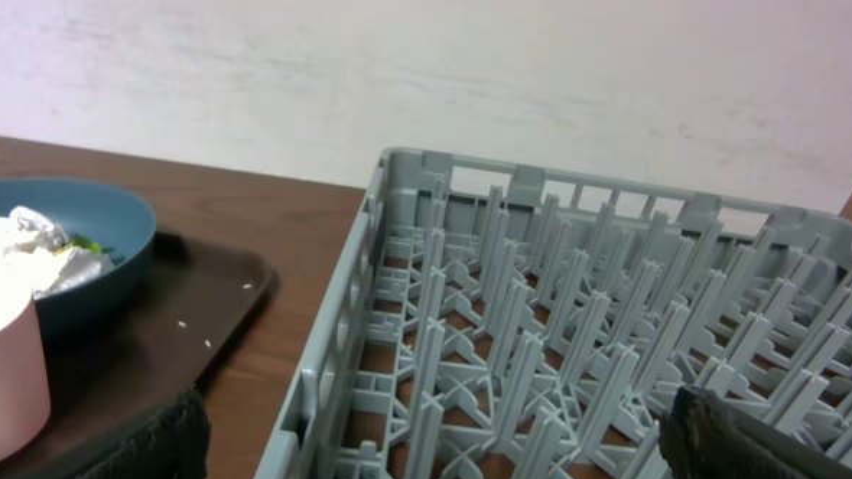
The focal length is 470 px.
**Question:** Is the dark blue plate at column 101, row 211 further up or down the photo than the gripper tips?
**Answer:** In the photo, the dark blue plate at column 101, row 211 appears further up.

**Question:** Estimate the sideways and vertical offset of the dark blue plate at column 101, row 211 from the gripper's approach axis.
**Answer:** You'd move 29.1 centimetres to the left and 6.2 centimetres down.

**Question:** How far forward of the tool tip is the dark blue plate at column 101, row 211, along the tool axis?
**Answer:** Approximately 31.6 centimetres.

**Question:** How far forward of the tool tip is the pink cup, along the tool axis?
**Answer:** Approximately 10.8 centimetres.

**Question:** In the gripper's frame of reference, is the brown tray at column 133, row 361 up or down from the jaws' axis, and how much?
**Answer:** The gripper's vertical error to the brown tray at column 133, row 361, expressed in its own frame, is 12.2 centimetres down.

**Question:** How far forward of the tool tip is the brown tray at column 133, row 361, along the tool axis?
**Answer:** Approximately 18.2 centimetres.

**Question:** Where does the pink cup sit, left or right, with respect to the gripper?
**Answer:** That's left.

